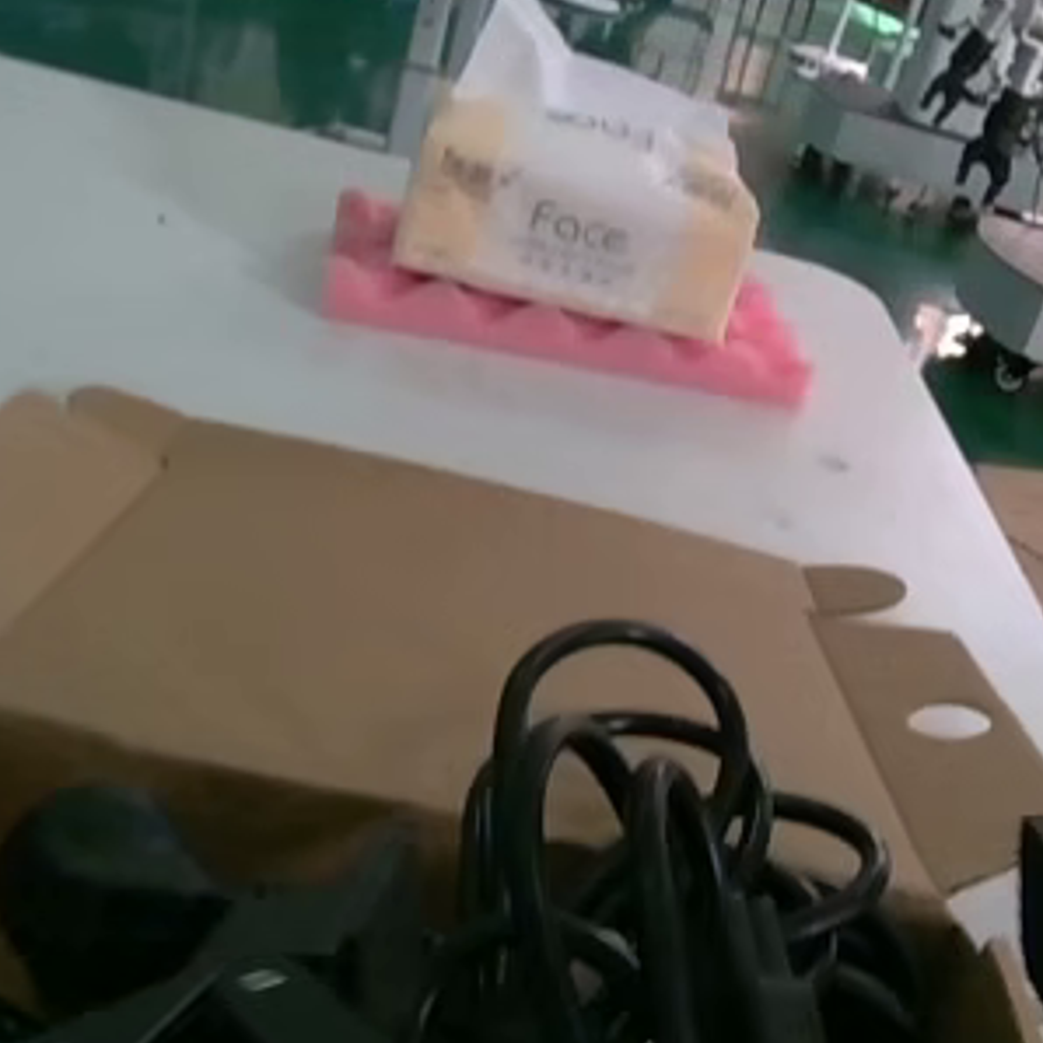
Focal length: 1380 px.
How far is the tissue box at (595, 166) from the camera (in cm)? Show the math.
True size: about 15.3 cm
Opposite edges: (436, 113), (758, 220)
Size in the image = sqrt((758 - 436)^2 + (220 - 113)^2) = 339 px
Depth = focal length * true size / size in the image = 1380 * 15.3 / 339 = 62.3 cm
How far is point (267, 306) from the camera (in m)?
0.619
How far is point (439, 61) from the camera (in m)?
2.123
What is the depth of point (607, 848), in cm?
30.3
